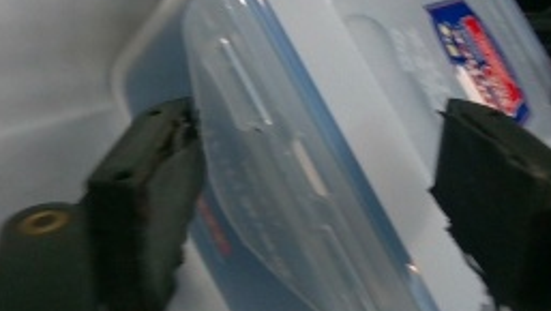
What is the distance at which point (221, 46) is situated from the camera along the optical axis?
0.095 metres

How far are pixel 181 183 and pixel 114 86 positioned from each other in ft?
0.239

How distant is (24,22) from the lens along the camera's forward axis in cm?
13.1

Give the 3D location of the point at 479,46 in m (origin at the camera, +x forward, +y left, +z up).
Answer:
(0.162, -0.072, 0.039)

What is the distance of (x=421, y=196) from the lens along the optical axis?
0.091 meters

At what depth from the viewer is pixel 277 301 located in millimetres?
123

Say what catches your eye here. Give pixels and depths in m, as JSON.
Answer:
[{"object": "container", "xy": [335, 56], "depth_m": 0.105}]

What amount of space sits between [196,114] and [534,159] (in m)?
0.060

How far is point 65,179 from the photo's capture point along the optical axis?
12.4 cm

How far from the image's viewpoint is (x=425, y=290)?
9.4 centimetres

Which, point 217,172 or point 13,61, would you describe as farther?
point 13,61

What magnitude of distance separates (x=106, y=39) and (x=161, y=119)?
7.7 cm

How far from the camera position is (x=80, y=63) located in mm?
138

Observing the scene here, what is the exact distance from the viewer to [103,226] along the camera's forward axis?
68 mm

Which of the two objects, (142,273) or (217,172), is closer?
(142,273)

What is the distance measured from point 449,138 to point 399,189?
1.6cm

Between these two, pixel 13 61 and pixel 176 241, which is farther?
pixel 13 61

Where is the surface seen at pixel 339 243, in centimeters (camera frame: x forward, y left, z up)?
(9.5, -1.3, -1.8)
